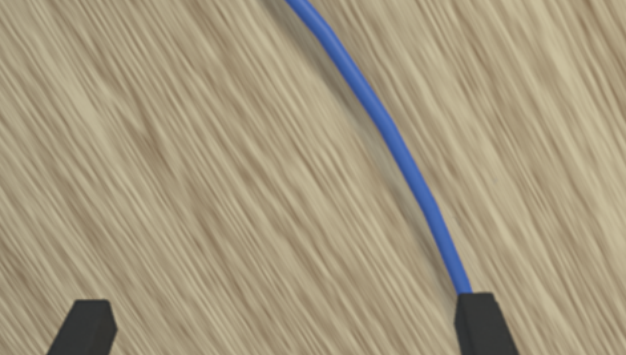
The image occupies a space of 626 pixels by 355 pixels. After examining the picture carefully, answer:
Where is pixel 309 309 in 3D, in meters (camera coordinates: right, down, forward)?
(-0.001, 0.045, 0.217)

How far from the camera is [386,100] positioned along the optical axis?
0.185 m

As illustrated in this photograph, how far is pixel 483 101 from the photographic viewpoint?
0.177 metres

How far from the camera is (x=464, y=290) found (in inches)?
7.58

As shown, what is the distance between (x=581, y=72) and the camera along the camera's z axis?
16.7 cm

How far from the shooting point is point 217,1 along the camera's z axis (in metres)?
0.189

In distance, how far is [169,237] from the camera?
223 millimetres

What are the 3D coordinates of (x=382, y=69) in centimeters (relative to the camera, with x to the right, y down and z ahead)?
(2.0, -3.1, 18.2)

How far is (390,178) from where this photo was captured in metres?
0.192

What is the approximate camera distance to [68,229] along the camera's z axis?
0.771 feet

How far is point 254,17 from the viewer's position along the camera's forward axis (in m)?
0.187
